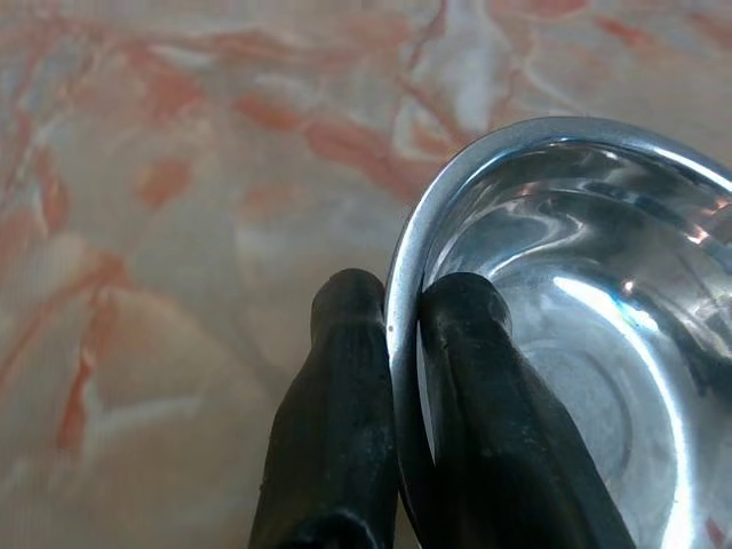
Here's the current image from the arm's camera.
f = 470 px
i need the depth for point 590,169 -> 12.7 centimeters
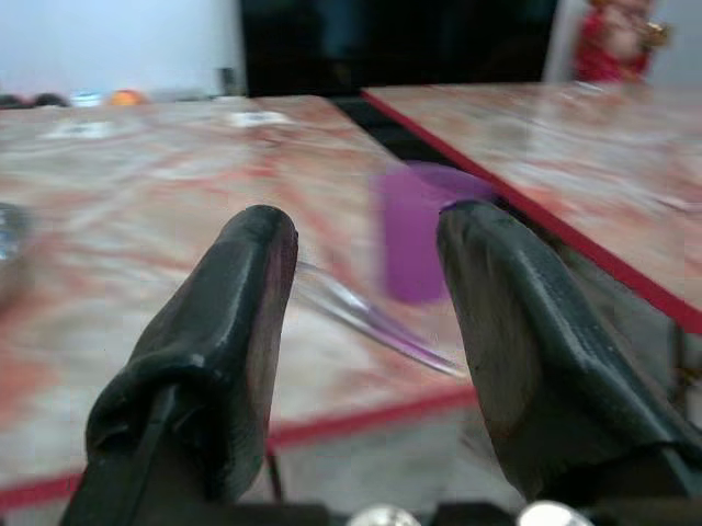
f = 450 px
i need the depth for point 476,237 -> 7.9 centimeters
